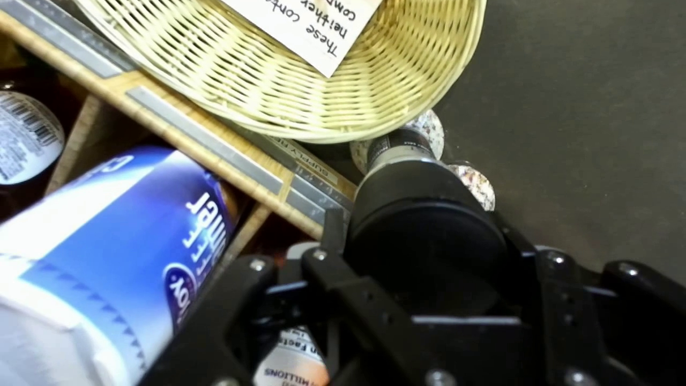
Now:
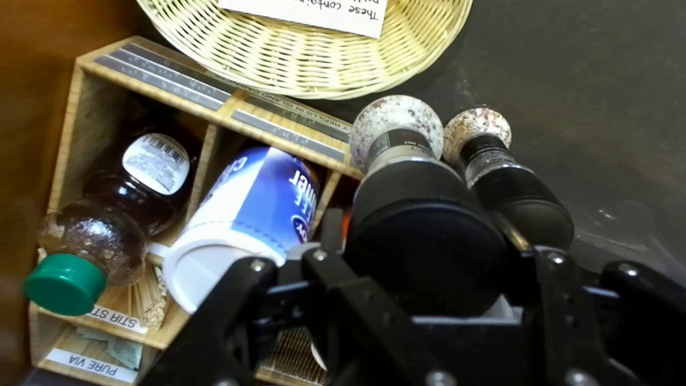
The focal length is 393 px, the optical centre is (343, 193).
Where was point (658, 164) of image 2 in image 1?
hidden
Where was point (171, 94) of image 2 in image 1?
[37, 36]
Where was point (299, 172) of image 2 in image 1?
[208, 196]
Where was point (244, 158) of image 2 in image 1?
[128, 158]
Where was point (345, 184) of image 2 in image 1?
[274, 225]
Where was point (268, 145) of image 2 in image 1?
[172, 146]
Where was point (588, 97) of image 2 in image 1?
[591, 183]
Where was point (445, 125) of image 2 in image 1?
hidden
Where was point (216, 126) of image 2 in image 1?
[99, 100]
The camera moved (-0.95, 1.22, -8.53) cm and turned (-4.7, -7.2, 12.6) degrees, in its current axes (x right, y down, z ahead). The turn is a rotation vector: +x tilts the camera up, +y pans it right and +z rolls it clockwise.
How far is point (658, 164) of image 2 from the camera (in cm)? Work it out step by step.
Same point in image 1: hidden, so can't triangulate
Depth by eye ~ 36.5 cm
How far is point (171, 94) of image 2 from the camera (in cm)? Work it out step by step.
Same point in image 1: (37, 36)
Lens distortion: small
Without the rotation = (37, 36) rotated by (4.7, 7.2, -12.6) degrees = (75, 76)
Disparity in x = 75 - 171 = -96 px
Pixels from centre = 75 - 343 = -268 px
Depth = (focal length * move right - pixels from centre * move ahead) / disparity = (393 * (-0.95) - (-268) * (-8.53)) / (-96) = (-373.35 - 2286.04) / (-96) = -2659.39 / (-96) = 27.7 cm
